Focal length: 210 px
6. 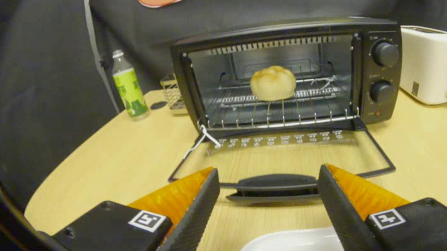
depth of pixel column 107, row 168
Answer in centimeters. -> 34.9 cm
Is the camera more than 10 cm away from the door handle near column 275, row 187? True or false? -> True
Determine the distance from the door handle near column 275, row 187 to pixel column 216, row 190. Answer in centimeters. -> 7.4 cm
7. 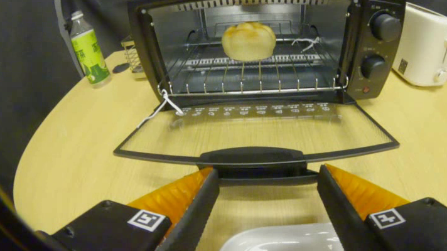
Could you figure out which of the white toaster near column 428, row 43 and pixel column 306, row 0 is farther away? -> The white toaster near column 428, row 43
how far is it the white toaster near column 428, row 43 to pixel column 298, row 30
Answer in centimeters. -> 27.0 cm
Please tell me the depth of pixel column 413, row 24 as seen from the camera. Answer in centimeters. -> 19.0 cm
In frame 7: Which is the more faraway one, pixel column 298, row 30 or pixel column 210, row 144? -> Pixel column 298, row 30
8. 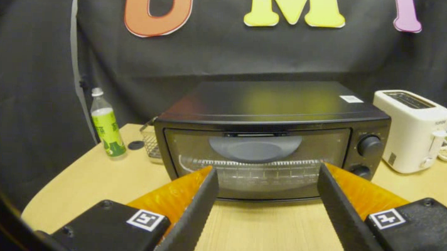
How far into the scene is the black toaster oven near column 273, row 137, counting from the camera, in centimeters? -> 23.8 cm
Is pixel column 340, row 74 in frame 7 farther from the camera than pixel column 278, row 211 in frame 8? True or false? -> False
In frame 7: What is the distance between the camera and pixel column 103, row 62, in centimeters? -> 40.6 cm
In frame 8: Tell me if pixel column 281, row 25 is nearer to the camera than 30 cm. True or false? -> False
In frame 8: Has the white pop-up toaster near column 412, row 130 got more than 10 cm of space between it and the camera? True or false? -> True
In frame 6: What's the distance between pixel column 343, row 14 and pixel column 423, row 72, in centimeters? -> 37.2 cm
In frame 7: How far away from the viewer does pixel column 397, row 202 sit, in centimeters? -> 7.2 cm
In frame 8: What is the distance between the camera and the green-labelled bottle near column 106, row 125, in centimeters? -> 43.7 cm
